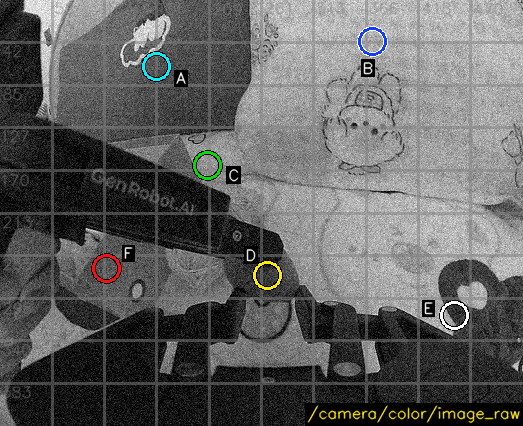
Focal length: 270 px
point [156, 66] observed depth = 378 mm.
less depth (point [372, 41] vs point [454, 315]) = Point [454, 315].
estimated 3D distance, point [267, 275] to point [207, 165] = 298 mm.
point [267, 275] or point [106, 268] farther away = Point [106, 268].
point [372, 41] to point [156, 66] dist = 336 mm.
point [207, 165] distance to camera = 387 mm.
